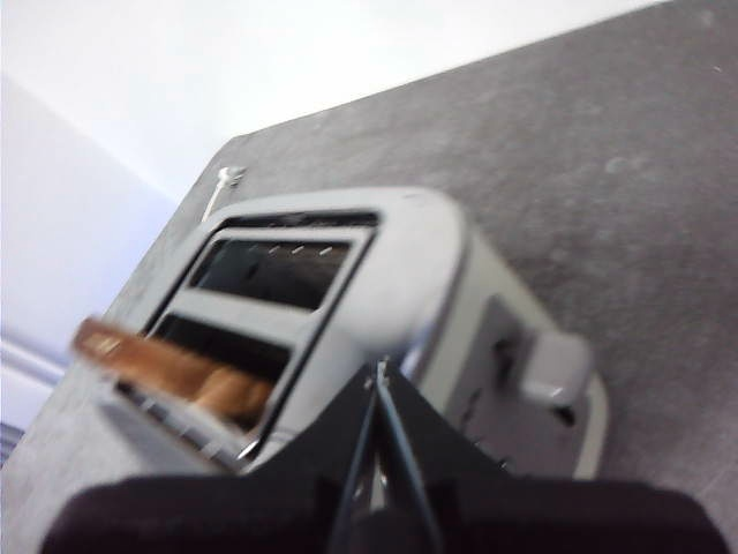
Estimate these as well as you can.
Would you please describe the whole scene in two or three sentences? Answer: A pale two-slot toaster stands on a dark grey surface, with a brown piece of bread sticking partly out of one slot while the other slot looks empty. The view is tilted and somewhat blurry, with a white background behind the surface and a small pale object lying beyond the toaster. The dark fingers of a gripper reach in from the bottom edge.
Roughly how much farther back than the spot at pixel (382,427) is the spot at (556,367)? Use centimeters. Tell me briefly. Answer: 7.8 centimetres more distance.
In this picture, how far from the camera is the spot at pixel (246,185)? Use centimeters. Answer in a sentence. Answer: It's 87.6 centimetres away.
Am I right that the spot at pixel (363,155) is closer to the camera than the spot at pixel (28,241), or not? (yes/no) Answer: Yes.
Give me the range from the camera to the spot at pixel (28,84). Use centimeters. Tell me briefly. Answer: Close to 120.8 centimetres.
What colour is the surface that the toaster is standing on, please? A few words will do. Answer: Dark grey
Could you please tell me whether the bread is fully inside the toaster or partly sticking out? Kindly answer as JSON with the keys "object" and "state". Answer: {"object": "bread", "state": "partly sticking out"}
